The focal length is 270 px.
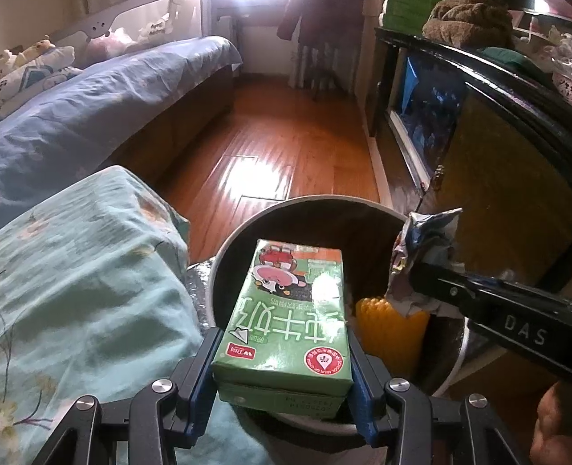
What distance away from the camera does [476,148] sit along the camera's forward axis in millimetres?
343

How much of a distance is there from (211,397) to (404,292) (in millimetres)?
128

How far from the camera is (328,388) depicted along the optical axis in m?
0.08

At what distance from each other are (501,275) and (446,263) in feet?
0.71

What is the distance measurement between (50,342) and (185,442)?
145mm

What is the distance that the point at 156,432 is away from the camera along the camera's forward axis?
50mm

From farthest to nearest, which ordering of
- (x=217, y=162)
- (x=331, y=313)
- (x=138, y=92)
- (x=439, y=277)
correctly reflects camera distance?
1. (x=217, y=162)
2. (x=138, y=92)
3. (x=439, y=277)
4. (x=331, y=313)

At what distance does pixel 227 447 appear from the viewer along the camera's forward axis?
9.8 cm

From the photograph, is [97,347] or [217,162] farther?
[217,162]

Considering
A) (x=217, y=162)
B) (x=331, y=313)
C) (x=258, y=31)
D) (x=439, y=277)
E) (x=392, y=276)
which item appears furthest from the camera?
(x=258, y=31)

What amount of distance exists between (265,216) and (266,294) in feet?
0.42

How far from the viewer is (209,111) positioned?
1.29 meters

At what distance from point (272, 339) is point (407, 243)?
0.10 metres

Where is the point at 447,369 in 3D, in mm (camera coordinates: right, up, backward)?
(111, -89, -145)

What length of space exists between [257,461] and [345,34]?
2.10m

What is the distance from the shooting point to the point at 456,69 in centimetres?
38.9

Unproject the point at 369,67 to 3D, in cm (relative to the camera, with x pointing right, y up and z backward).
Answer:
(49.7, 100.9, -139.3)

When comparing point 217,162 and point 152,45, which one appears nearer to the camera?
point 217,162

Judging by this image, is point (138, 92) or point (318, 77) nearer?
point (138, 92)

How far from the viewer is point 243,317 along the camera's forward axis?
10.1 centimetres

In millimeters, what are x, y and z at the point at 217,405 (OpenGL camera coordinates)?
(-34, -86, -115)

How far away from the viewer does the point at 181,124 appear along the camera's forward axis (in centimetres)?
103.9

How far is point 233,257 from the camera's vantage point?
0.21 m
